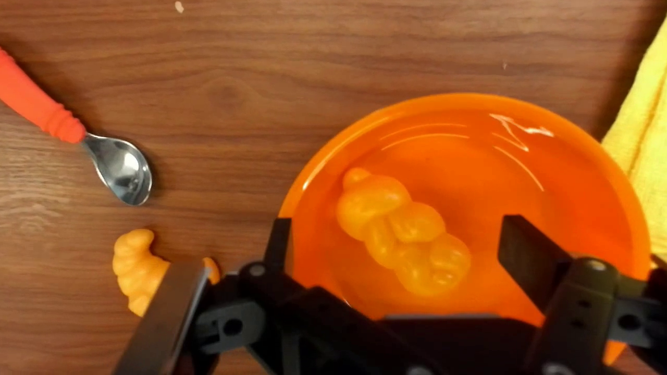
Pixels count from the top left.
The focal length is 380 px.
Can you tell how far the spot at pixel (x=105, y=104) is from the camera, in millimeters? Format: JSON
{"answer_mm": 220}
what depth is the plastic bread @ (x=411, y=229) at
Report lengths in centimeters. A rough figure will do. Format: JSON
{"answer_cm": 20}
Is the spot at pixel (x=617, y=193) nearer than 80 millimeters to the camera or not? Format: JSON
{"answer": false}
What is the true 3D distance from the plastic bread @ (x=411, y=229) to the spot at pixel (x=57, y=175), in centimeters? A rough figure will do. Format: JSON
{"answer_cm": 22}
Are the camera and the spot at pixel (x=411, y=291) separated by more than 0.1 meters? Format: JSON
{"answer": true}
